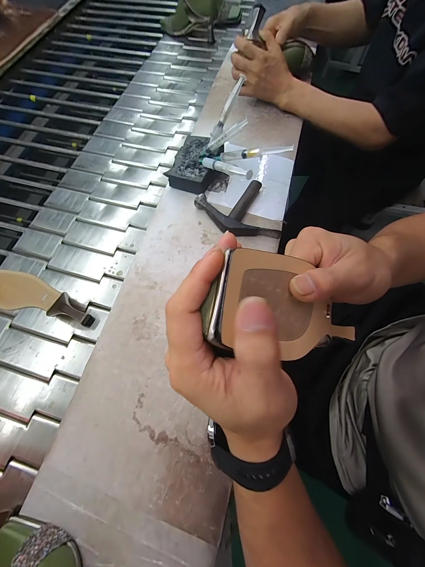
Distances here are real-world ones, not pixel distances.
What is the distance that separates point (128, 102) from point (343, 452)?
1.00 meters

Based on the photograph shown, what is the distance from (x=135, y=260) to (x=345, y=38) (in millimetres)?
818

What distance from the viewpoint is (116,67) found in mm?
801

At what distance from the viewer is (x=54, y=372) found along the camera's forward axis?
40.8 centimetres

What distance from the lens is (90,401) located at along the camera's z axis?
0.34m

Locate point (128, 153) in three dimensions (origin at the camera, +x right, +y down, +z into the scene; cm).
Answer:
(-22.4, -34.5, 62.5)

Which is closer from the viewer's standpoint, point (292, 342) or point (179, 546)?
point (292, 342)

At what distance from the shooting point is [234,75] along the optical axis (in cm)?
54.5

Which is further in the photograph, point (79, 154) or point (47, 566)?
point (79, 154)

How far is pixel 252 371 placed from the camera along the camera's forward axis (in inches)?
4.70

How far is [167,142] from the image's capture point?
638mm

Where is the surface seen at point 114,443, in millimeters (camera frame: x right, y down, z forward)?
(-131, 213, 314)

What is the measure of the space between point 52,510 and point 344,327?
42.5 cm

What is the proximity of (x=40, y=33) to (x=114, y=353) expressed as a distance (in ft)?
4.19

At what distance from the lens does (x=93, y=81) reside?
770mm

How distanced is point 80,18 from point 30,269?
1192 mm

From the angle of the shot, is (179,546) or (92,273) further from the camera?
(92,273)

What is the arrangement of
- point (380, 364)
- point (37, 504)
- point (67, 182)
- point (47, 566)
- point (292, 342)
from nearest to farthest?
point (292, 342)
point (47, 566)
point (37, 504)
point (380, 364)
point (67, 182)

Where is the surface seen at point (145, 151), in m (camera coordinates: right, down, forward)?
(-0.179, -0.353, 0.629)

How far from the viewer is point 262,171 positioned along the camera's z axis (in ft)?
1.66

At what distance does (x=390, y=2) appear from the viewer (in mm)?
537

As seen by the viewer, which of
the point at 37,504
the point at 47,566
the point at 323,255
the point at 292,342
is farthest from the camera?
the point at 37,504

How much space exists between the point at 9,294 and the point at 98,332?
7.98 inches
